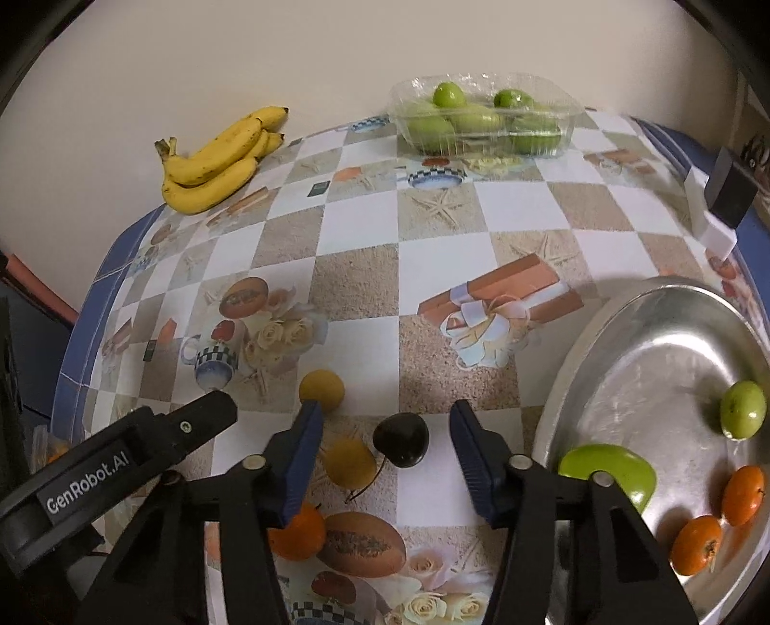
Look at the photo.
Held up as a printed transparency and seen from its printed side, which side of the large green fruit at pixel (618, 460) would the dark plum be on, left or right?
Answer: left
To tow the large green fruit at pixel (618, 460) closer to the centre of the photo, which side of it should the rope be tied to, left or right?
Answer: left
